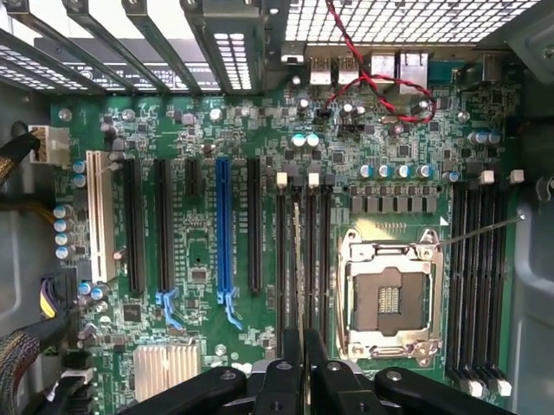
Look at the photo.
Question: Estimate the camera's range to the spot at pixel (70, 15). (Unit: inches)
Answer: ~4.8 in

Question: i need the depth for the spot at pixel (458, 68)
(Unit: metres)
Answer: ~0.225 m

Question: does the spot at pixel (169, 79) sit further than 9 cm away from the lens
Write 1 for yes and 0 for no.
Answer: 1

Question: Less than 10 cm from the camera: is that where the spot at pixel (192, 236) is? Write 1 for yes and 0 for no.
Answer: 0

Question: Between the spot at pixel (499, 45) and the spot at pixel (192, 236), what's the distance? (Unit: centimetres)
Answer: ~22.4 cm

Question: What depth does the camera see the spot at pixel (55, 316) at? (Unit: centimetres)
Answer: ~18.5 cm

